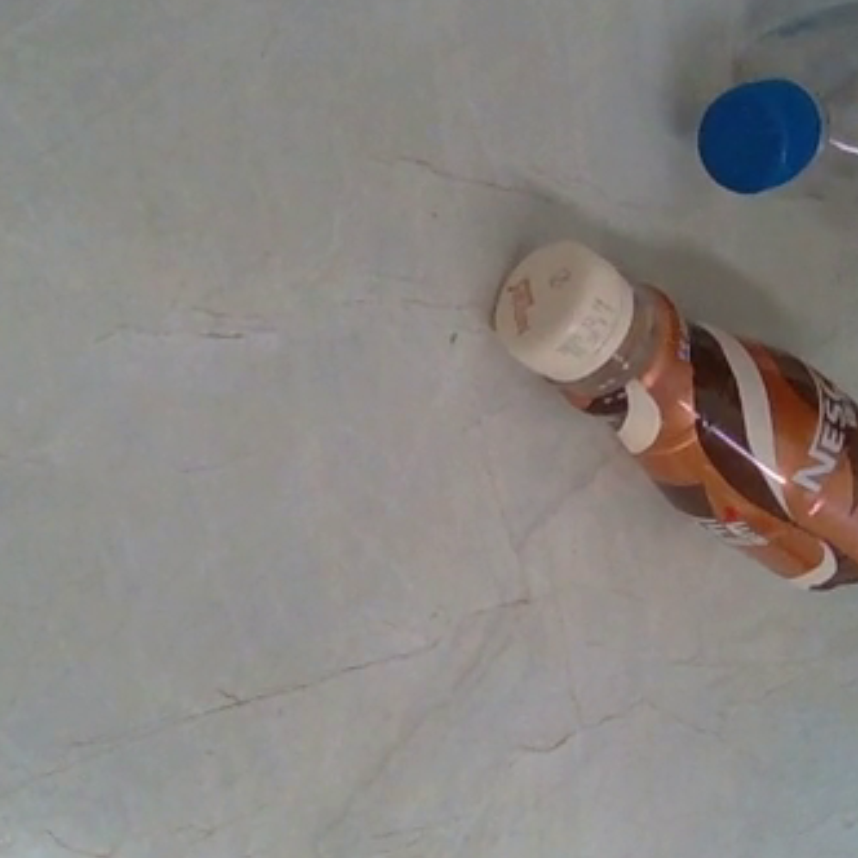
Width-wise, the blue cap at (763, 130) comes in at 0.03m.
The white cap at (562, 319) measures 0.03m across.
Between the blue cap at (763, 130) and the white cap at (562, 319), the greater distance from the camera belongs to the blue cap.
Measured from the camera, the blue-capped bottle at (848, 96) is 0.29m away.
